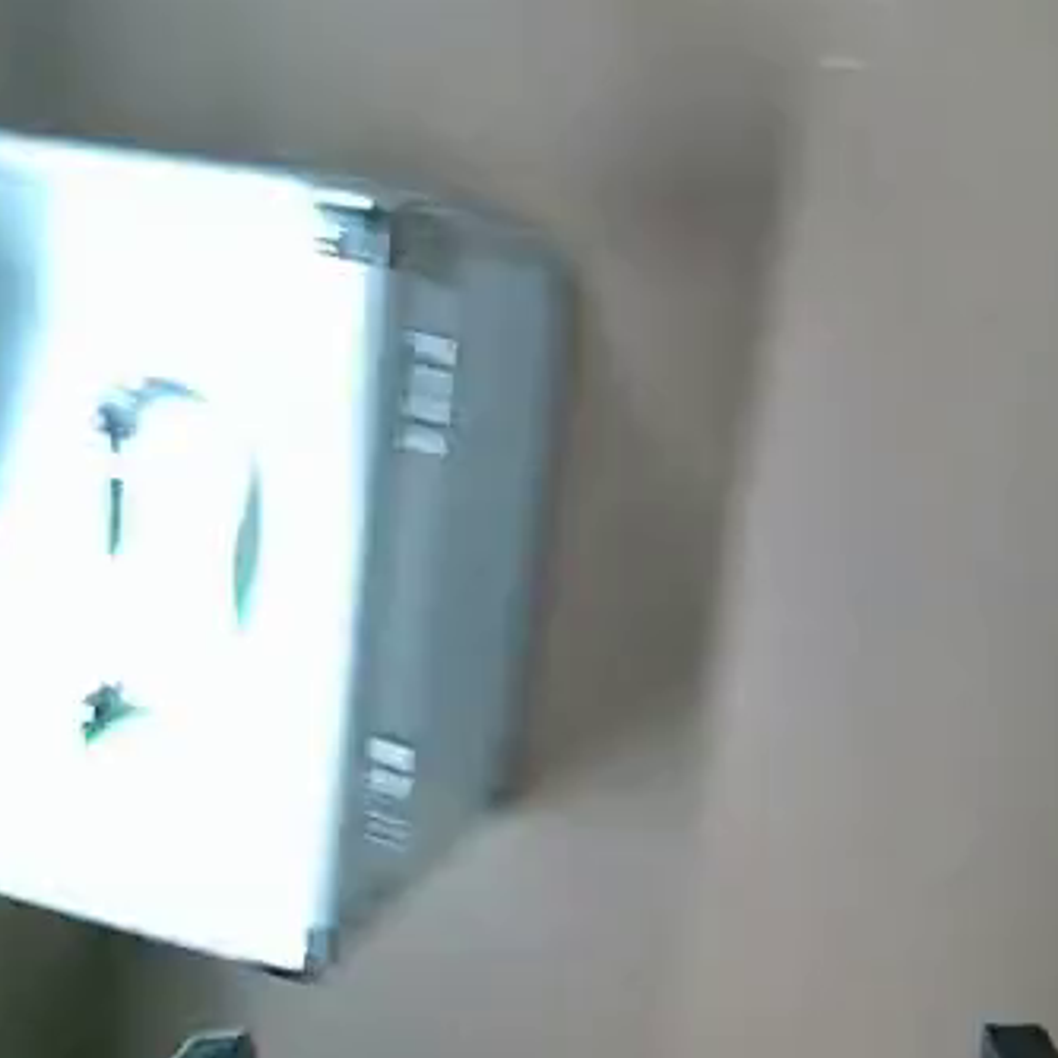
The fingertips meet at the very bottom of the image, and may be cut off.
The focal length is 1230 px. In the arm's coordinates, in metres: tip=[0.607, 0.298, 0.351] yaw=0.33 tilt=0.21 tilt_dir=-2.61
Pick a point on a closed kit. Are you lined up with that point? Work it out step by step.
Closed kit: at (201, 540)
Where the gripper would land: (854, 613)
Offset right in the picture: about -0.183 m
Offset up in the picture: about 0.043 m
Picture right, in the arm's axes = (cos(yaw), sin(yaw)) = (cos(0.33), sin(0.33)) = (0.946, 0.324)
Picture up, in the arm's axes = (-sin(yaw), cos(yaw)) = (-0.324, 0.946)
Move = offset right * picture right + offset up * picture up = -0.183 * (0.946, 0.324) + 0.043 * (-0.324, 0.946) = (-0.187, -0.019) m
New position = tip + move = (0.607, 0.298) + (-0.187, -0.019) = (0.420, 0.279) m
Length of the move = sqrt((-0.187)^2 + (-0.019)^2) = 0.188 m
Lined up (within 0.02 m)? 0.188 >= 0.02, so no
